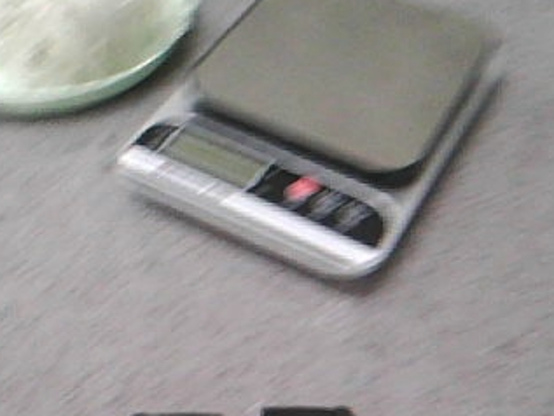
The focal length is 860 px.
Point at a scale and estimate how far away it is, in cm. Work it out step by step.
Pixel: (306, 138)
Edges: (213, 45), (432, 183)
Apparent size = sqrt((432 - 213)**2 + (183 - 45)**2) = 259 px
Real size ~ 14.2 cm
Distance = focal length * real size / apparent size = 860 * 14.2 / 259 = 47.2 cm
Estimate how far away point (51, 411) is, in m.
0.366
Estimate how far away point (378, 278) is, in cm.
42.0
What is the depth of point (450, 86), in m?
0.463
